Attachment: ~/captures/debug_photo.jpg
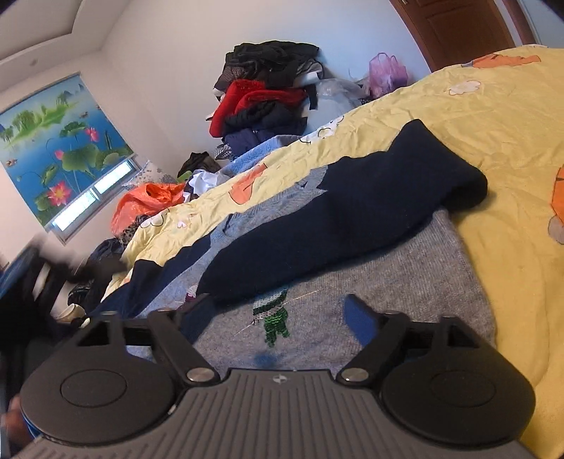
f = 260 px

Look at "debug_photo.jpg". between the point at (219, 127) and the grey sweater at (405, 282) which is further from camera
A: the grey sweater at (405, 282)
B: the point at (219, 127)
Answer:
B
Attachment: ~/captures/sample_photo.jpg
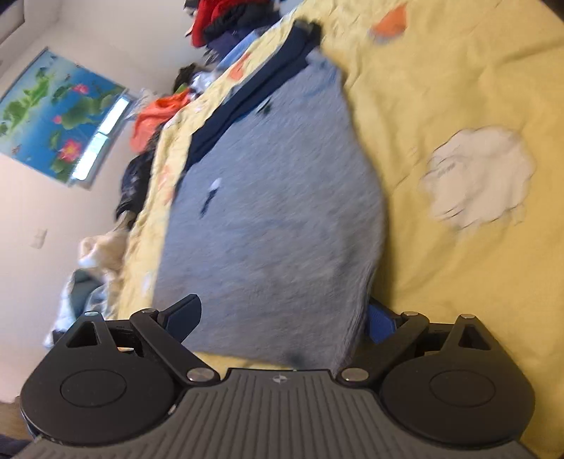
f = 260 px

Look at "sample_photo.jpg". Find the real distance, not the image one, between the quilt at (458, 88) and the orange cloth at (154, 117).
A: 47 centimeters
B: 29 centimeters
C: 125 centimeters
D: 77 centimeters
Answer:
C
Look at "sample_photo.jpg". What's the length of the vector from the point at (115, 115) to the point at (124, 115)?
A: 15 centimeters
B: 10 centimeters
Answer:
B
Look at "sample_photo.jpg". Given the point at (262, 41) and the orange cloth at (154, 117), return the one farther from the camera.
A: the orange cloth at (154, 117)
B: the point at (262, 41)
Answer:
A
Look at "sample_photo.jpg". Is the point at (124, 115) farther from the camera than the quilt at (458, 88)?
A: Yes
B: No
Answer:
A
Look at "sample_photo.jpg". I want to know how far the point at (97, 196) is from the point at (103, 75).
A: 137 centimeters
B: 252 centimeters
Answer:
A
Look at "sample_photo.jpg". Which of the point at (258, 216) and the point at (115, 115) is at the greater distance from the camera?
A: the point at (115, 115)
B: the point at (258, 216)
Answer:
A
